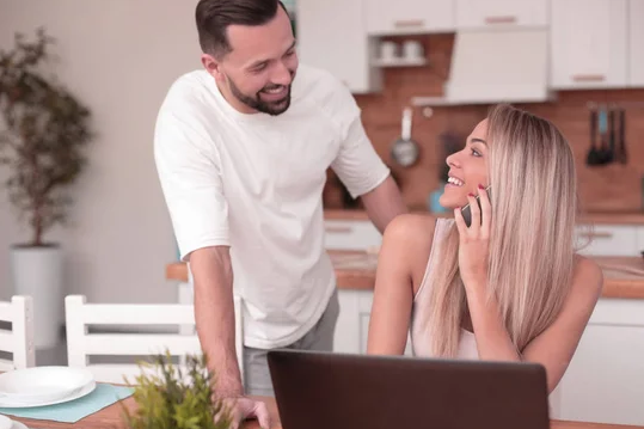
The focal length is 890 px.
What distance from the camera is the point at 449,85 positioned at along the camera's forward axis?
487cm

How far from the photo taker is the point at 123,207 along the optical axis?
19.2 ft

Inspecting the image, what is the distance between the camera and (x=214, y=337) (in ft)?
6.01

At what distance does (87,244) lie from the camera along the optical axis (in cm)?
597

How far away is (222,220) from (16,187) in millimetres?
4460

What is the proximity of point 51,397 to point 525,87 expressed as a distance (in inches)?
139

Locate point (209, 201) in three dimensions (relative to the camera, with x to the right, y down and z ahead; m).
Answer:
(-0.25, -0.03, 2.01)

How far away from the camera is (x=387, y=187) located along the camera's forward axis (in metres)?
2.53

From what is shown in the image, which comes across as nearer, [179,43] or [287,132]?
[287,132]

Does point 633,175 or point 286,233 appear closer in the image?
point 286,233

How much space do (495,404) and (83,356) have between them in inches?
56.6

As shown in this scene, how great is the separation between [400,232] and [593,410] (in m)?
1.19

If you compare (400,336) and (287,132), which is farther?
(287,132)

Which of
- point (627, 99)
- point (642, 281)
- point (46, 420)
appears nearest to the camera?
point (46, 420)

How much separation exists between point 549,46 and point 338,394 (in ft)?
13.1

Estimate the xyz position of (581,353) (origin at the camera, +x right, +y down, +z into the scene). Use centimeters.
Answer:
(80, 43, 272)

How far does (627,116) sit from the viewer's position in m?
4.96

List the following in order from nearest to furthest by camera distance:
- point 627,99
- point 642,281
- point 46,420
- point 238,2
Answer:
point 46,420
point 238,2
point 642,281
point 627,99

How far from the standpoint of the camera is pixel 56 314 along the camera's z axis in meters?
5.68

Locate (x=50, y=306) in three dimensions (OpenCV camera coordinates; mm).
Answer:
(-1718, 583, 5622)

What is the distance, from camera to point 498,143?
1776mm

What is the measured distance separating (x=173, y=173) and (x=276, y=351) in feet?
3.38

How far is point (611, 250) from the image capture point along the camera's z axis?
4510 millimetres
